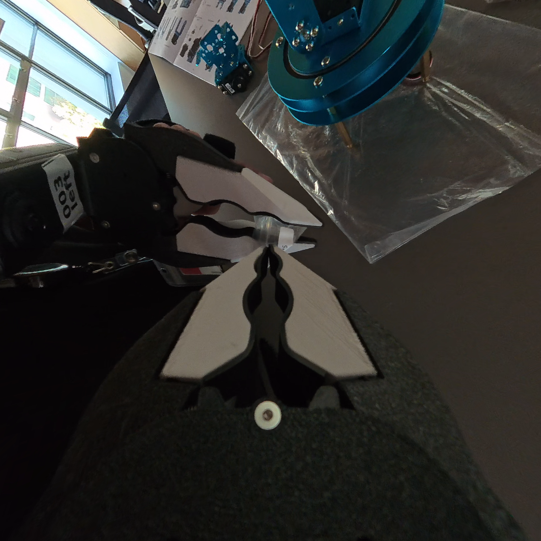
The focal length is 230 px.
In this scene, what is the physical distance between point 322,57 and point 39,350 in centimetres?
30.9

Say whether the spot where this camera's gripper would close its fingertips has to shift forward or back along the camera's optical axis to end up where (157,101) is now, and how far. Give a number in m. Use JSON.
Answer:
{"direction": "forward", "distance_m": 0.821}

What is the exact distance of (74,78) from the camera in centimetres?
307.1

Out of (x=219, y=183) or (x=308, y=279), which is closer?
(x=308, y=279)

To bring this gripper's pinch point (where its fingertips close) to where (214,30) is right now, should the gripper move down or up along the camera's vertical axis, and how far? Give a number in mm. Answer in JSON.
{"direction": "up", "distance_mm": 296}

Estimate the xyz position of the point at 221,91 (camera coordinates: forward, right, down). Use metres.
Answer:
(0.365, -0.079, -0.288)

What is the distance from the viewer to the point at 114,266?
23.3cm

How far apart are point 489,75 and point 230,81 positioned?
0.981ft

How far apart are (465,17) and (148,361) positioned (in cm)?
31.3

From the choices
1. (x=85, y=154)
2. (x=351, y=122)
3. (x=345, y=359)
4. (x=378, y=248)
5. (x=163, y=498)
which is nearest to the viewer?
(x=163, y=498)

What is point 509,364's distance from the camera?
5.31 inches

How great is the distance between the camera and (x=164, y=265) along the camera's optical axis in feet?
0.83

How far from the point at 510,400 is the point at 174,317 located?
19.0cm

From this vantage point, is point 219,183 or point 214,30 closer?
point 219,183

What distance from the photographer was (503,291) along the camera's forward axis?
5.55 inches

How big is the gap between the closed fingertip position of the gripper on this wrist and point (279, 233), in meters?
0.01

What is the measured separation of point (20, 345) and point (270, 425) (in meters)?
0.23

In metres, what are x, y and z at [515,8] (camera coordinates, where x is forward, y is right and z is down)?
(0.160, 0.172, -0.185)

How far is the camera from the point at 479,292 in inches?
5.80

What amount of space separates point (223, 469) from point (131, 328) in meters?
0.23

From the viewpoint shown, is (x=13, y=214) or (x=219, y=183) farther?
(x=219, y=183)

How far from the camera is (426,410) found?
0.06 meters

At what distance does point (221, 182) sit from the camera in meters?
0.14

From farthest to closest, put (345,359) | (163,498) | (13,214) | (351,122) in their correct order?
(351,122) > (13,214) > (345,359) > (163,498)

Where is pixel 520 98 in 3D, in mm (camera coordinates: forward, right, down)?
(151, 166, -114)

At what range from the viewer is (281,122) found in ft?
0.90

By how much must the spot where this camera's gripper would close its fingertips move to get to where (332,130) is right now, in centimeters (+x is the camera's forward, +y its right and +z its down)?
(7.9, 6.4, -12.8)
